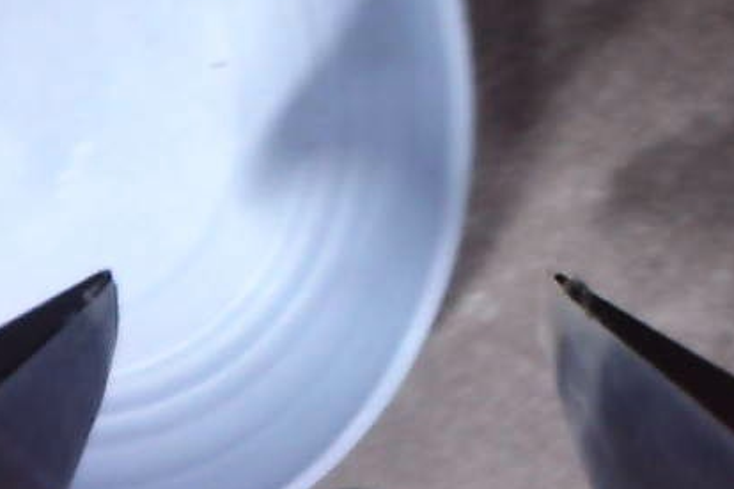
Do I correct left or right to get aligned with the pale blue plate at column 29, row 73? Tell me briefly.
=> Should be left.
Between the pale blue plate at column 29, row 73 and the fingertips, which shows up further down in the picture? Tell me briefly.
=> The fingertips are further down in the picture.
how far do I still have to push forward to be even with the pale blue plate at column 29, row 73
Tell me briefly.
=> 0.048 m more.
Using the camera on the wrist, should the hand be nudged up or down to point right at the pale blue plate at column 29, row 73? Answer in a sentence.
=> I'd say up.
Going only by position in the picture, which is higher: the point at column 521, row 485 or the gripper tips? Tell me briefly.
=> In the picture, the gripper tips appear higher than the point at column 521, row 485.
